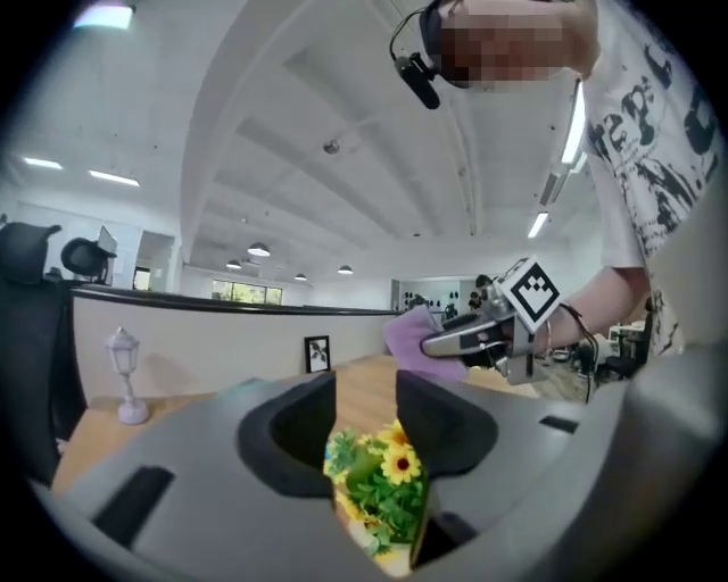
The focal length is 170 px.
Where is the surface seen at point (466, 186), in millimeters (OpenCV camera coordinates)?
(1996, -2001, 2761)

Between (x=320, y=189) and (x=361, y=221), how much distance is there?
1605mm

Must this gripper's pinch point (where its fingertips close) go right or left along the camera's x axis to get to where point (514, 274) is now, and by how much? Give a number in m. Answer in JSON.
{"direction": "right", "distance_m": 0.175}

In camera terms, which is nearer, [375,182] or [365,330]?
[365,330]

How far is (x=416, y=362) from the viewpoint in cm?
22.5

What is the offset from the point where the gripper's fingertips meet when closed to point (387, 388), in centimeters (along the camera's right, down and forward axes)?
(7.1, 29.1, 43.3)

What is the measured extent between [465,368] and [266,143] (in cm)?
365.5

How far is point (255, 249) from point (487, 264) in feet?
20.543

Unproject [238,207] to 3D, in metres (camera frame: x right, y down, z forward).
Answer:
(-3.186, -2.068, 3.503)

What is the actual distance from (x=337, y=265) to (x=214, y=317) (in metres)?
6.010

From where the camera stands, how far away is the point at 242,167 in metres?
2.488

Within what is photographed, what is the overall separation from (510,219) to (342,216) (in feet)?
14.832

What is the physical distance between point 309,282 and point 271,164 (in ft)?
13.019

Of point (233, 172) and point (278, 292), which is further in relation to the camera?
point (278, 292)

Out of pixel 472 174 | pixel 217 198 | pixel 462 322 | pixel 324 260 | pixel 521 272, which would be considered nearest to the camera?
pixel 521 272

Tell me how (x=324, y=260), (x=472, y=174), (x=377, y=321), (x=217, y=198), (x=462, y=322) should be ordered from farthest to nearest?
(x=324, y=260)
(x=217, y=198)
(x=472, y=174)
(x=377, y=321)
(x=462, y=322)

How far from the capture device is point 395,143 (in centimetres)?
223.3

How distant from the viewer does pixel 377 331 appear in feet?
3.466

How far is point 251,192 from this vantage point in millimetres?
3199

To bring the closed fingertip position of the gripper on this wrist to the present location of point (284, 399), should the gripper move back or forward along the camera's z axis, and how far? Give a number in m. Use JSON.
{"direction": "back", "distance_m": 0.052}

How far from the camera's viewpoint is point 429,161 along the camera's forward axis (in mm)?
2505

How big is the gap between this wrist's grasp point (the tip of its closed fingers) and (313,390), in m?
0.051

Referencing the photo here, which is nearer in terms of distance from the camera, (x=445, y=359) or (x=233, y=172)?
(x=445, y=359)

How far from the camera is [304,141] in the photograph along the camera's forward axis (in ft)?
7.218

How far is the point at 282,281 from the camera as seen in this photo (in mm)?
5454

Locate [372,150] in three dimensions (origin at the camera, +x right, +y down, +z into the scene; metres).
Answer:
(0.131, -2.324, 2.403)

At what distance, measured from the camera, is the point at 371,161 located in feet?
8.731
